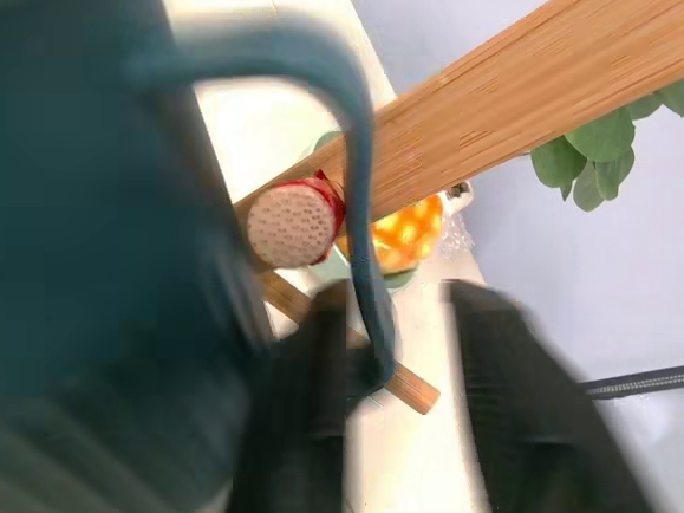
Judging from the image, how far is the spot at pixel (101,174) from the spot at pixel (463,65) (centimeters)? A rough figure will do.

7 cm

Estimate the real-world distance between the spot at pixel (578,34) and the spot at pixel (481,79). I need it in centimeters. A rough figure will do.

2 cm

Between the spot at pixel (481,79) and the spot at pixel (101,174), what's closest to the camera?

the spot at pixel (101,174)

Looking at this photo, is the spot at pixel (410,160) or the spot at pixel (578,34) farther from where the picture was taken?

the spot at pixel (410,160)

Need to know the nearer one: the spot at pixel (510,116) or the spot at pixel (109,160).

the spot at pixel (109,160)

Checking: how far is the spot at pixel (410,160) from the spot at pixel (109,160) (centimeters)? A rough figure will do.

7 cm

